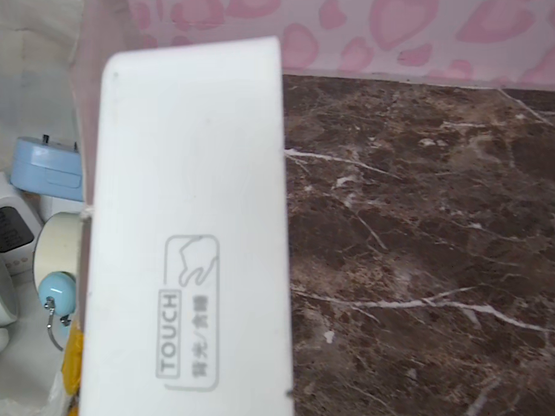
From the camera's viewpoint, the closer of the spot at <518, 154> and the white rectangular alarm clock at pixel <189, 282> is the white rectangular alarm clock at pixel <189, 282>.
Out of the spot at <452, 415> and the spot at <458, 179>, closest to the camera is the spot at <452, 415>.
In the real scene, the spot at <452, 415> and the spot at <305, 329> are separated by 0.124 m, point to point.
The spot at <104, 288> is at a depth of 0.080 m.
Checking the spot at <393, 289> against the spot at <447, 188>, the one with less depth is the spot at <393, 289>.
From where the picture was taken, the spot at <305, 329> is about 0.374 m away.
